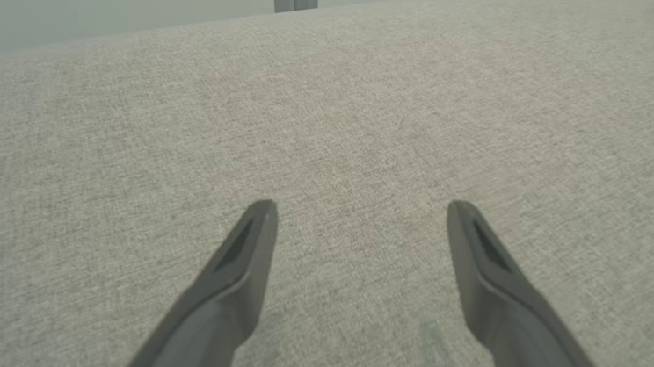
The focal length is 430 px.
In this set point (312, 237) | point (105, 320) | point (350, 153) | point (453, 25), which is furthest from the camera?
point (453, 25)

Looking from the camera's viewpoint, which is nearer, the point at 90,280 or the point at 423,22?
the point at 90,280

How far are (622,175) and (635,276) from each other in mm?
57

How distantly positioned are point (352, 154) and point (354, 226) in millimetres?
41

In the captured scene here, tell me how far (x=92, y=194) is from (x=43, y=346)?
0.199 feet

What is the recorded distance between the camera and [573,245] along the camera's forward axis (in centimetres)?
14.8

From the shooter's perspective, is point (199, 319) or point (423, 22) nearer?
point (199, 319)

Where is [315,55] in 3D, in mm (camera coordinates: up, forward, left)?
(76, 258, 7)

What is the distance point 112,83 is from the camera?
229 millimetres

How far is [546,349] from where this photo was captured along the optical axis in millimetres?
66

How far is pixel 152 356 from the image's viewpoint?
0.214ft

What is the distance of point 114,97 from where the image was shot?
0.710 feet

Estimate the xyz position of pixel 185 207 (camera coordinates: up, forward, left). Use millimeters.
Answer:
(-9, 157, 51)

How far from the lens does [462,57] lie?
0.261 meters

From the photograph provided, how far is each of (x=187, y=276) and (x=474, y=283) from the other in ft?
0.292

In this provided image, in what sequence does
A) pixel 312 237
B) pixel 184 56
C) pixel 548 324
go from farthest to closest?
pixel 184 56 → pixel 312 237 → pixel 548 324

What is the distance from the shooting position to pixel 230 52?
0.265 metres

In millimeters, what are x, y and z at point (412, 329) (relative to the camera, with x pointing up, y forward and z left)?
(-43, 123, -25)

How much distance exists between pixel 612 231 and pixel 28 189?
8.64 inches

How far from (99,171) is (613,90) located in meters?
0.264

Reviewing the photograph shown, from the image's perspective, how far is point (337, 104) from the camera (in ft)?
0.696

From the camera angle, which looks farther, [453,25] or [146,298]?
[453,25]

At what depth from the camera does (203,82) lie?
0.752ft
